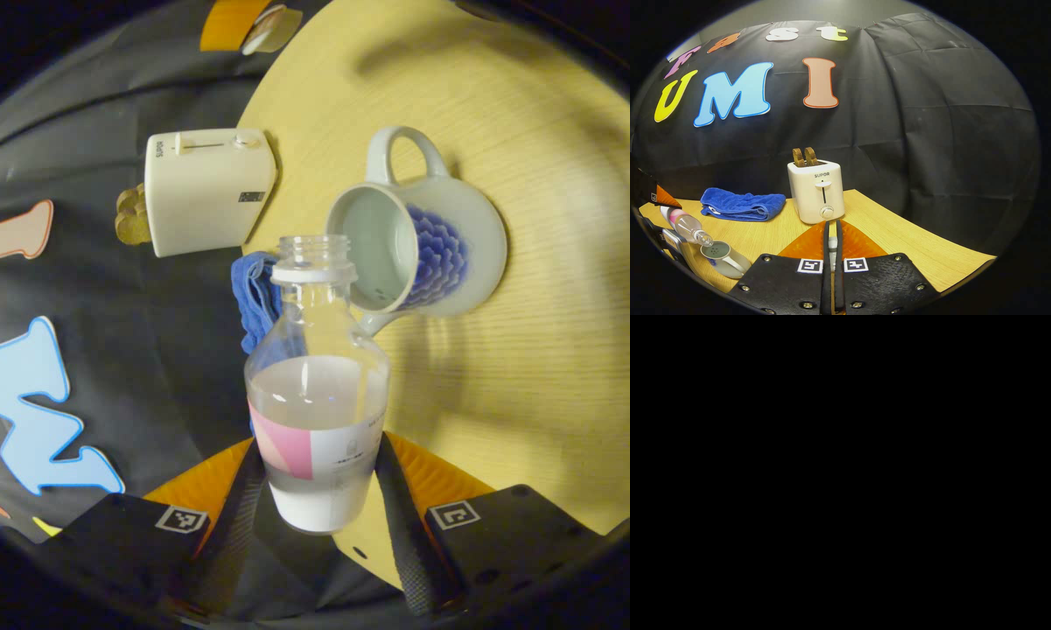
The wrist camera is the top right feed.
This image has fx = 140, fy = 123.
Input: Estimate the camera's range to the cream toaster at (817, 193). No need to be exact. Spell it out.
Output: twelve inches
Input: I'd like the distance from the camera to the point at (779, 111). No need to be exact. Spell it out.
Output: nineteen inches
Input: please estimate depth for the folded blue towel at (742, 205)
No need to be exact. Spell it out.
Output: fourteen inches
Input: depth of the point at (761, 169)
No need to be exact. Spell it out.
Output: nineteen inches
Input: How much distance separates the camera from the point at (863, 105)? No need to be exact. Spell it out.
Output: twenty-four inches
